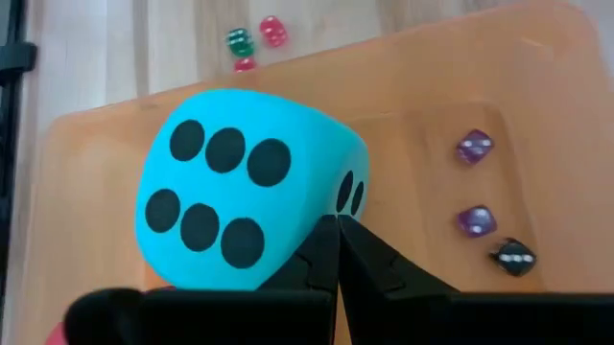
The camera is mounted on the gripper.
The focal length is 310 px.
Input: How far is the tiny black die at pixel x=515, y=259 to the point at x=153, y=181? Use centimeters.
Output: Looks like 16.3 centimetres.
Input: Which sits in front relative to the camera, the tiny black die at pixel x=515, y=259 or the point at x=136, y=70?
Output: The tiny black die at pixel x=515, y=259 is closer to the camera.
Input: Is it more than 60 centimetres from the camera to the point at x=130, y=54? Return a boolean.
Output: false
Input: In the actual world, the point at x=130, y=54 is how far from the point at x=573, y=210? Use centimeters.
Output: Roughly 31.6 centimetres in a straight line.
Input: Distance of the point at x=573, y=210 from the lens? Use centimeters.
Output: Estimated at 14.9 centimetres.
